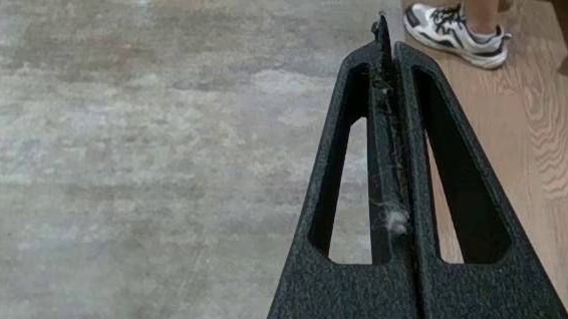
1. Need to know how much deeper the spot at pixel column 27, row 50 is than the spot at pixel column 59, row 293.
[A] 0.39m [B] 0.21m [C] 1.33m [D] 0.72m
A
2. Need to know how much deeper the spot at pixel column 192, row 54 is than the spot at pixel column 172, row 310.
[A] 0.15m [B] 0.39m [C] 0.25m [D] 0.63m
B
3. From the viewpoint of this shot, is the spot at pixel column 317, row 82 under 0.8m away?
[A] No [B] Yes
A
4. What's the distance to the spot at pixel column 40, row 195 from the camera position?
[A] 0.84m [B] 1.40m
B
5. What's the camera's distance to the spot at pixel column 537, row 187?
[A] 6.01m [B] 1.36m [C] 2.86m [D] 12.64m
B
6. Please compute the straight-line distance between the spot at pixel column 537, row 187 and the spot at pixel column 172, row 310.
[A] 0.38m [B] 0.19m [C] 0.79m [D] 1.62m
C
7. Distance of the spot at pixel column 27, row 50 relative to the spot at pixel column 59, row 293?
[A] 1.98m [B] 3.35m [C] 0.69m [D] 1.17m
C
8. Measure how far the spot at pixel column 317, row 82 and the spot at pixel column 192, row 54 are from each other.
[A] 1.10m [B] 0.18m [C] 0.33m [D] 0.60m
C
